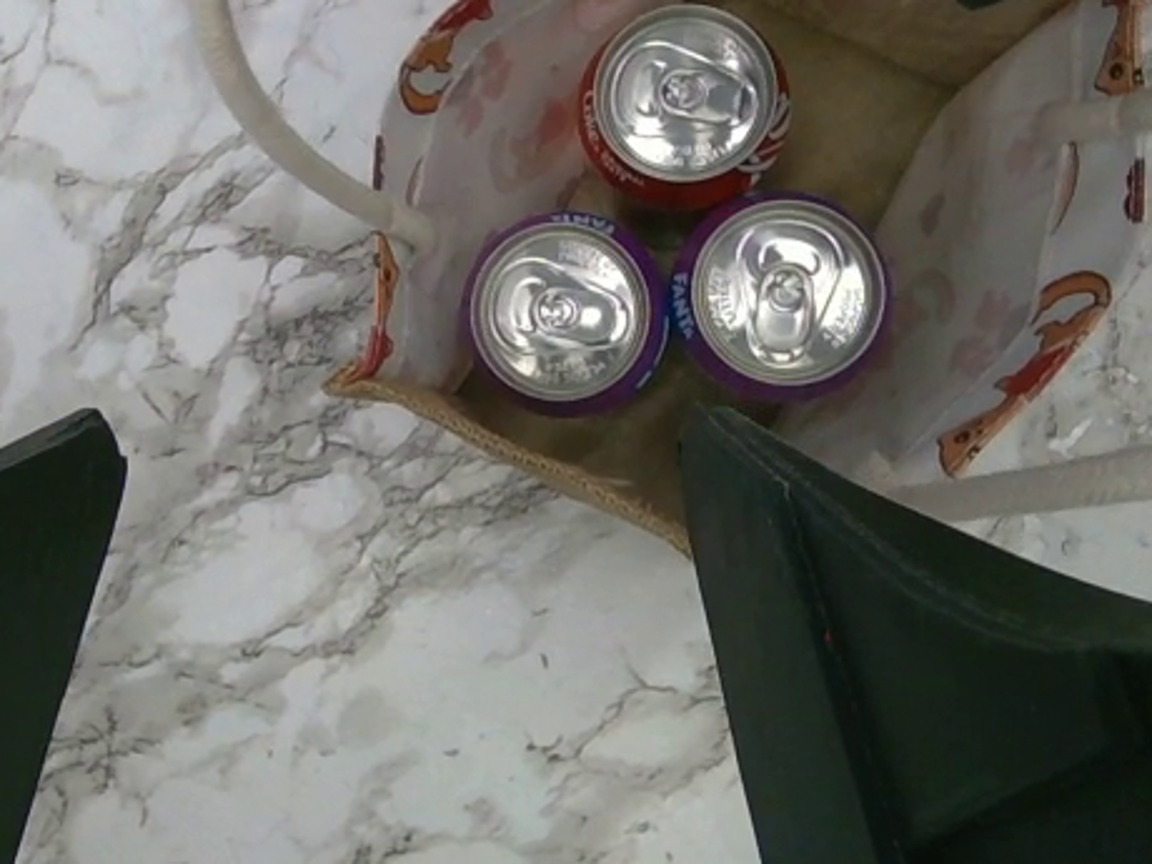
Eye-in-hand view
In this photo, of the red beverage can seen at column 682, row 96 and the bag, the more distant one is the bag.
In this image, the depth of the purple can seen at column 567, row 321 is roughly 29.5 centimetres.
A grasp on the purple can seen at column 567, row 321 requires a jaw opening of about 6.4 centimetres.
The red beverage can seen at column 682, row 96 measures 6.0 centimetres across.
